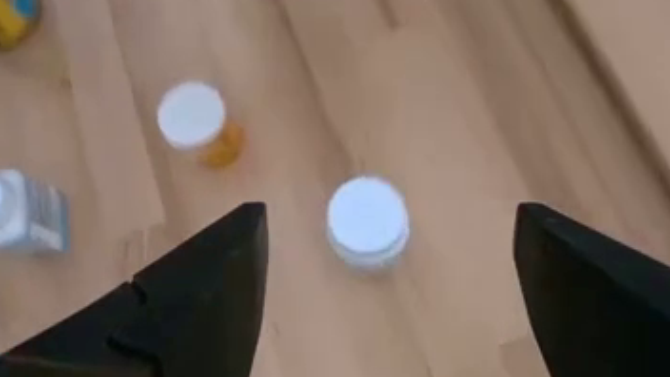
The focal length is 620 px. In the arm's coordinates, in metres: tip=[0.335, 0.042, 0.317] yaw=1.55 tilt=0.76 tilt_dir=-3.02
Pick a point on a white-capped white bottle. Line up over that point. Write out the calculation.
White-capped white bottle: pixel (8, 210)
Spot straight below the gripper: (420, 333)
Error right in the picture ≈ -0.260 m
Error up in the picture ≈ 0.071 m
Picture right, in the arm's axes = (cos(yaw), sin(yaw)) = (cos(1.55), sin(1.55)) = (0.021, 1.000)
Picture up, in the arm's axes = (-sin(yaw), cos(yaw)) = (-1.000, 0.021)
Move = error right · picture right + error up · picture up = -0.260 · (0.021, 1.000) + 0.071 · (-1.000, 0.021) = (-0.076, -0.259) m
Goal = tip + move = (0.335, 0.042) + (-0.076, -0.259) = (0.259, -0.217) m
Distance to move = √((-0.076)² + (-0.259)²) = 0.270 m
Already lined up (within 0.02 m)? 0.270 ≥ 0.02, so no
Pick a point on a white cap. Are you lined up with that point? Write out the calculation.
White cap: pixel (189, 107)
Spot straight below the gripper: (420, 333)
Error right in the picture ≈ -0.146 m
Error up in the picture ≈ 0.139 m
Picture right, in the arm's axes = (cos(yaw), sin(yaw)) = (cos(1.55), sin(1.55)) = (0.021, 1.000)
Picture up, in the arm's axes = (-sin(yaw), cos(yaw)) = (-1.000, 0.021)
Move = error right · picture right + error up · picture up = -0.146 · (0.021, 1.000) + 0.139 · (-1.000, 0.021) = (-0.142, -0.143) m
Goal = tip + move = (0.335, 0.042) + (-0.142, -0.143) = (0.193, -0.101) m
Distance to move = √((-0.142)² + (-0.143)²) = 0.202 m
Lined up (within 0.02 m)? 0.202 ≥ 0.02, so no
